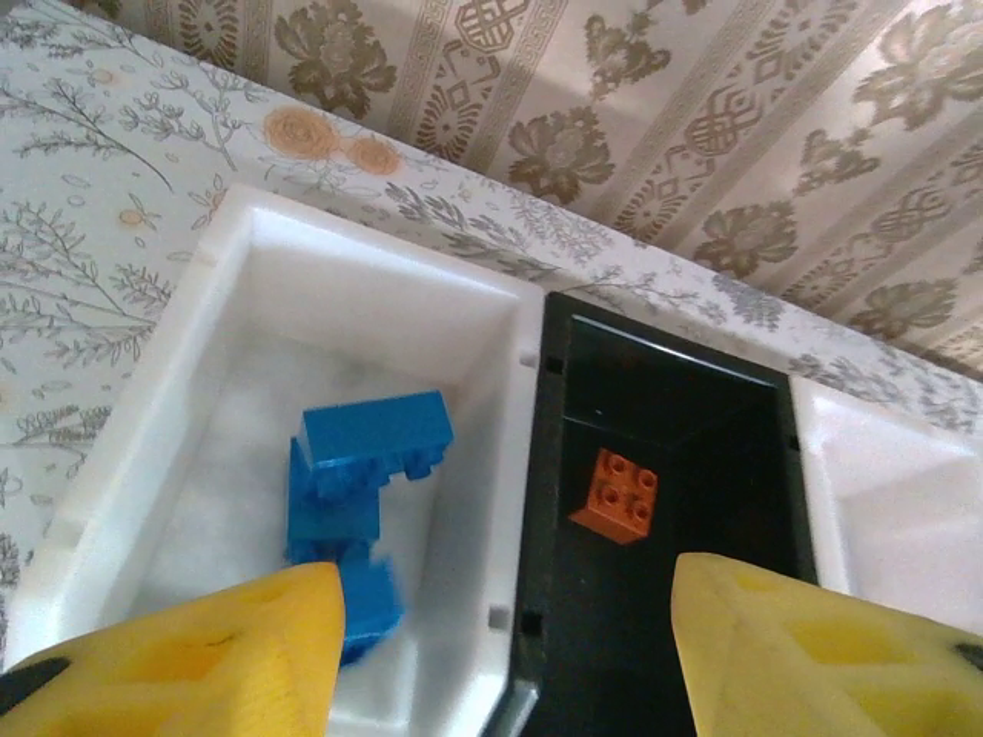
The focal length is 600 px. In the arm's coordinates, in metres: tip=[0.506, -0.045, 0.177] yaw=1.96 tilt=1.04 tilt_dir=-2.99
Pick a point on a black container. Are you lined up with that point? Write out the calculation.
Black container: pixel (676, 386)
Where the gripper would land, going straight down: (350, 666)
Gap right in the image ~ 0.122 m
Gap up in the image ~ 0.111 m
Image right, in the arm's axes = (cos(yaw), sin(yaw)) = (cos(1.96), sin(1.96)) = (-0.379, 0.925)
Image up, in the arm's axes = (-sin(yaw), cos(yaw)) = (-0.925, -0.379)
Move = gap right * image right + gap up * image up = 0.122 * (-0.379, 0.925) + 0.111 * (-0.925, -0.379) = (-0.149, 0.071) m
New position = tip + move = (0.506, -0.045) + (-0.149, 0.071) = (0.357, 0.026) m
Length of the move = sqrt((-0.149)**2 + 0.071**2) = 0.165 m
Lined up (within 0.02 m)? 0.165 >= 0.02, so no
